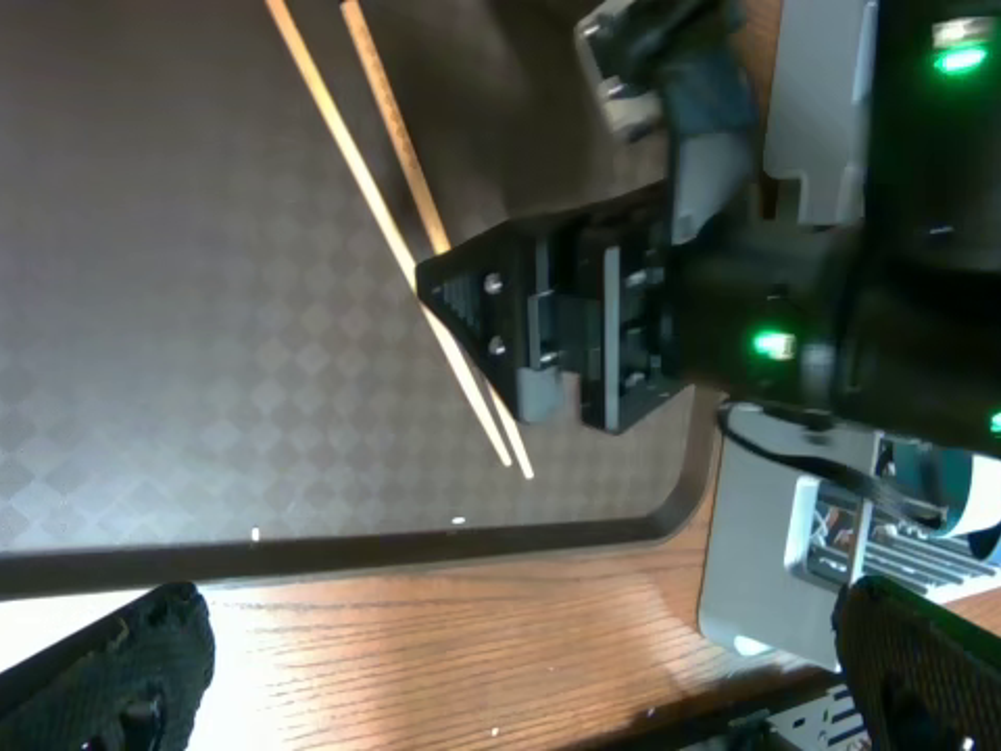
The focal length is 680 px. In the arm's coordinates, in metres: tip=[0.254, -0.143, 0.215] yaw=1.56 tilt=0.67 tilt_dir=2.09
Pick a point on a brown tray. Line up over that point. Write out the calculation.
Brown tray: pixel (159, 405)
Spot straight below the gripper: (210, 395)
Offset right in the picture: about -0.019 m
Offset up in the picture: about -0.003 m
Picture right, in the arm's axes = (cos(yaw), sin(yaw)) = (cos(1.56), sin(1.56)) = (0.011, 1.000)
Picture up, in the arm's axes = (-sin(yaw), cos(yaw)) = (-1.000, 0.011)
Move = offset right * picture right + offset up * picture up = -0.019 * (0.011, 1.000) + (-0.003) * (-1.000, 0.011) = (0.003, -0.019) m
New position = tip + move = (0.254, -0.143) + (0.003, -0.019) = (0.257, -0.162) m
Length of the move = sqrt(0.003^2 + (-0.019)^2) = 0.019 m
Lined up before the move (within 0.02 m)? 0.019 < 0.02, so yes
